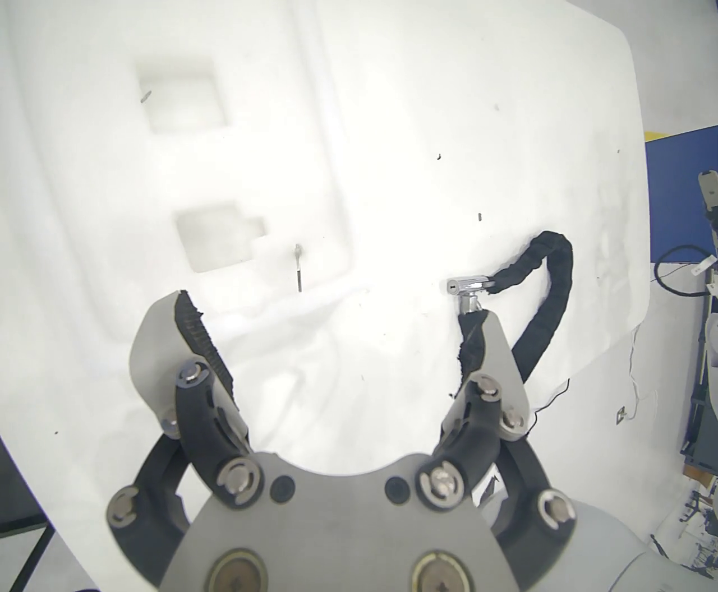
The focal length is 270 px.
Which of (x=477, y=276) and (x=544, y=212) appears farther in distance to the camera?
(x=544, y=212)

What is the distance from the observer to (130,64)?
0.476ft

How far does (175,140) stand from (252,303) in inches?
4.43

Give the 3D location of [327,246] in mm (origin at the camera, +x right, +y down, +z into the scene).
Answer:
(-12, -42, 209)

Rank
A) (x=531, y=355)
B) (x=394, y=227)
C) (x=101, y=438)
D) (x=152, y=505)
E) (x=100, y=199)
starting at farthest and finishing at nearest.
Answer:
(x=531, y=355)
(x=394, y=227)
(x=101, y=438)
(x=100, y=199)
(x=152, y=505)

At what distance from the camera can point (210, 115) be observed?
167 millimetres

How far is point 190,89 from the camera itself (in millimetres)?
161

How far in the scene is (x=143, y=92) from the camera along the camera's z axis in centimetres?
15.0

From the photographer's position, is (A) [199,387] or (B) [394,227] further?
(B) [394,227]

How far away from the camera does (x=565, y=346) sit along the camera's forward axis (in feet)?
1.37

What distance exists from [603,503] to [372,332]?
10.959 ft

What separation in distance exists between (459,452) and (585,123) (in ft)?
1.88

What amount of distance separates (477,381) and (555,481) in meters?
2.40

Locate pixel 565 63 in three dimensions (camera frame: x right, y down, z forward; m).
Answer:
(0.332, -0.355, 0.360)

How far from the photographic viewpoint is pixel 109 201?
14.8cm

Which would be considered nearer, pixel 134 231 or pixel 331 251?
pixel 134 231

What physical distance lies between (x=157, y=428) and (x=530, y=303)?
44.7 cm

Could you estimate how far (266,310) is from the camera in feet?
0.62

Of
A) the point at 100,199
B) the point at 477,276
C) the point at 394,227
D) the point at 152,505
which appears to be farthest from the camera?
the point at 477,276

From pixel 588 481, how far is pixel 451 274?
9.008 feet

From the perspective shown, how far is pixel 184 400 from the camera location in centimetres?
7.6

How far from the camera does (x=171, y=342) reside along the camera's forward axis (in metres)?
0.09

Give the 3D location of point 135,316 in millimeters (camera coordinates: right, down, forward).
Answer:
(-126, 10, 159)
